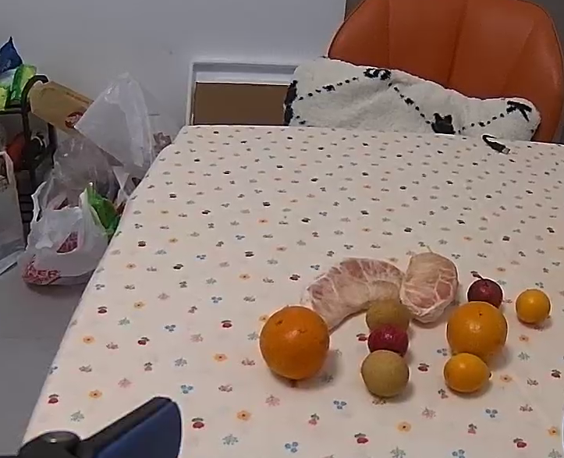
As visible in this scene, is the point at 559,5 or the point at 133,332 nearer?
the point at 133,332

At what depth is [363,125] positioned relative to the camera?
3.418ft

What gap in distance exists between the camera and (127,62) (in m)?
1.866

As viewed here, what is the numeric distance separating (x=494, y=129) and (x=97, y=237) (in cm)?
111.9

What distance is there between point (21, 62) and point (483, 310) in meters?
1.921

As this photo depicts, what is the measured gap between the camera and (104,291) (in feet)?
1.340

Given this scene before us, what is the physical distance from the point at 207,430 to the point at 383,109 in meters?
0.837

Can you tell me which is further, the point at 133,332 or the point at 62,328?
the point at 62,328

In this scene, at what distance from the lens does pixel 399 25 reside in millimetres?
1124

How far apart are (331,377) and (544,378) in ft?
0.452

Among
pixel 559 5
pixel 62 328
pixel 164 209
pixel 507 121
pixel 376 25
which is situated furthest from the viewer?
pixel 559 5

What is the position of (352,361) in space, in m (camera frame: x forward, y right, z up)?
(0.352, 0.043, -0.082)

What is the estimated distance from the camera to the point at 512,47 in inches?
41.31

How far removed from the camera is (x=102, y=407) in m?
0.311

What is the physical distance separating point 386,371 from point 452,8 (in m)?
1.002

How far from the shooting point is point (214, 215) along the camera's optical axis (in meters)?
0.511

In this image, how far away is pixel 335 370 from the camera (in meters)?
0.344

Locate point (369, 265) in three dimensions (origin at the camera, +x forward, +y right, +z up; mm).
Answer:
(413, 62, -26)

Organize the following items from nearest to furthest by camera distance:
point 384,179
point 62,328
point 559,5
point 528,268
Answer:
point 528,268, point 384,179, point 62,328, point 559,5

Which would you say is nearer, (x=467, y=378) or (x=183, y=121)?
(x=467, y=378)

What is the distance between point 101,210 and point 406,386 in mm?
1465

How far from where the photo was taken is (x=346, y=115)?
104.8 cm

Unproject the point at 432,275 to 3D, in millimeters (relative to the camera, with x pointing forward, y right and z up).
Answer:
(399, 106, -32)
